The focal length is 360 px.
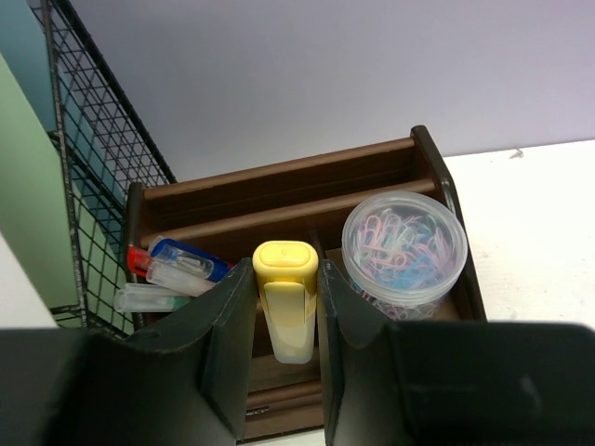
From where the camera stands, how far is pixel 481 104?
33.1 centimetres

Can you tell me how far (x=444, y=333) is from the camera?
0.111 feet

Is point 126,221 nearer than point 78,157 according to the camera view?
No

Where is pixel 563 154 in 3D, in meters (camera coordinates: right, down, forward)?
(0.268, -0.074, 0.365)

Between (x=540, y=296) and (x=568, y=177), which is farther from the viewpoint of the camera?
(x=568, y=177)

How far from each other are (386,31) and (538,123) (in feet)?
0.63

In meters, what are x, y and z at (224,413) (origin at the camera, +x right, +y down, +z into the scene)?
(-0.017, 0.043, 0.082)

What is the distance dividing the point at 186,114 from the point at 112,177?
13.2 cm

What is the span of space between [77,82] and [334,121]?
21.0 centimetres

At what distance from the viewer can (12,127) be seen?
15.1 cm

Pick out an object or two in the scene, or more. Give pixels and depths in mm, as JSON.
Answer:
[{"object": "dark-brown wooden organiser tray", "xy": [280, 181], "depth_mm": 224}, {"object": "pale yellow plastic highlighter", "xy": [285, 308], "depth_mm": 147}]

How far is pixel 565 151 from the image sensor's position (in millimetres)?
367

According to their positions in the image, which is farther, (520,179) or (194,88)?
(520,179)

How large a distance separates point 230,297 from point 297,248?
0.04 meters

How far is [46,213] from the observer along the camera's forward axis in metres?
0.16

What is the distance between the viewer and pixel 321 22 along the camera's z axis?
10.45 inches

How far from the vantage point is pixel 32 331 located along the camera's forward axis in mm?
34

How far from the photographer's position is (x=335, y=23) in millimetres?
267
